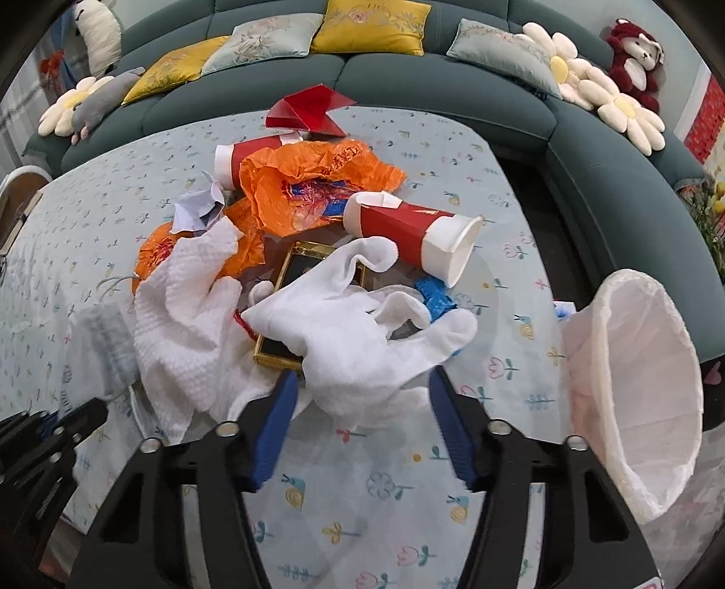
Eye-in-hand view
Operator: Which is nearer to the camera, would you say: the spot at 579,345 or the spot at 313,119?
a) the spot at 579,345 b) the spot at 313,119
Robot: a
Operator: What margin of depth does the spot at 490,97 have over the spot at 281,292?
a) 67.2 cm b) 45.3 cm c) 30.5 cm d) 20.5 cm
Robot: b
Operator: is the camera less than 20 cm away from the spot at 426,459
a) No b) Yes
Robot: b
Operator: What's the depth of the spot at 541,427 in this frame?
a) 8.2 cm b) 14.8 cm c) 26.9 cm d) 4.5 cm
Robot: b
Operator: please estimate depth for the spot at 486,486
a) 6.0 cm b) 3.6 cm
Robot: a
Operator: Distance of the spot at 541,427 relative to the spot at 490,97?
a) 86.0 cm b) 50.1 cm c) 29.2 cm
Robot: a
Operator: How far would I have to move to get from the spot at 426,459 to the spot at 486,486 in a straight line?
a) 9.1 cm b) 18.5 cm c) 13.0 cm
Robot: a
